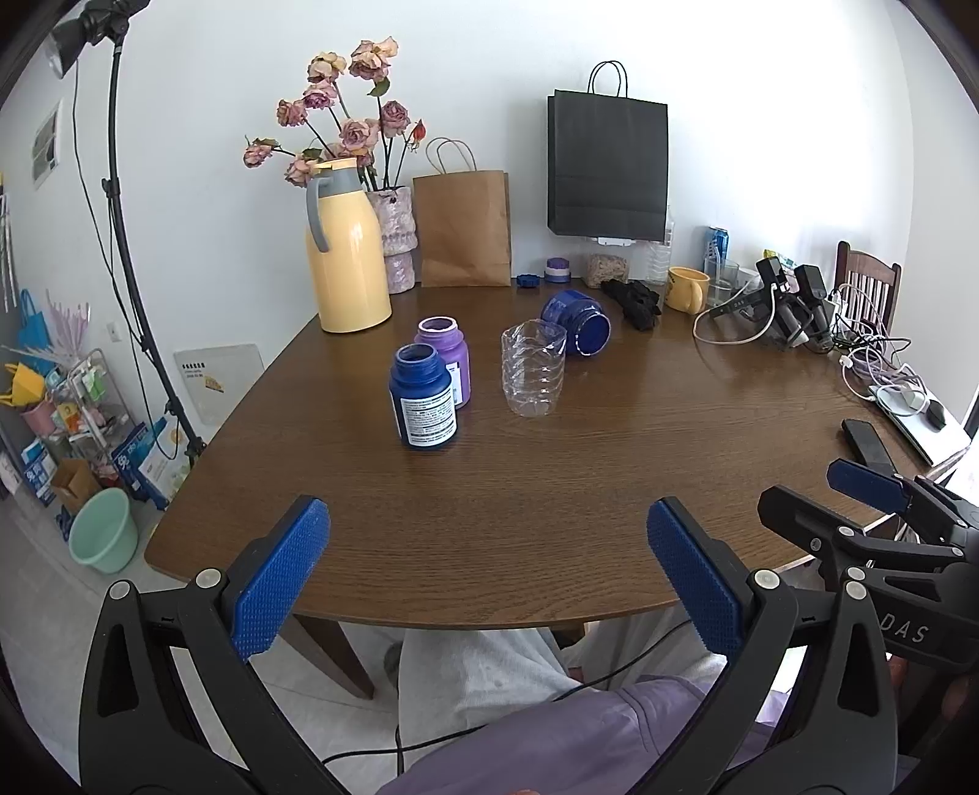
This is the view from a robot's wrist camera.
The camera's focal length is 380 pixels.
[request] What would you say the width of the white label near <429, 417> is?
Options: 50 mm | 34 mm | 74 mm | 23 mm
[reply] 50 mm
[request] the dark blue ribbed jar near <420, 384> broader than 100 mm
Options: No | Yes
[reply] No
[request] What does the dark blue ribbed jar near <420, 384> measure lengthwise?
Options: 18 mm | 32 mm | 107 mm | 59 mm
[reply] 107 mm
